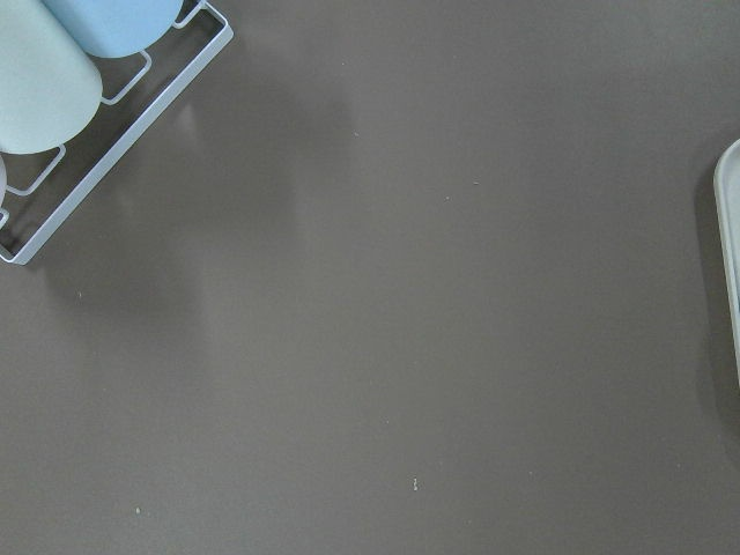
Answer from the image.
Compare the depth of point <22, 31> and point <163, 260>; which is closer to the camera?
point <22, 31>
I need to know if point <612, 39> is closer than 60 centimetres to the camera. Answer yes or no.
yes
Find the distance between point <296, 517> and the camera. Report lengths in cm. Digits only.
35.7
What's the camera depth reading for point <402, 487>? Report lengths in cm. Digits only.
35.6
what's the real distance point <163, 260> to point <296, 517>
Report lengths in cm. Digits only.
19.7
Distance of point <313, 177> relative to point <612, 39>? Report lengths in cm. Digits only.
23.1
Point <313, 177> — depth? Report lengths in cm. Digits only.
37.7
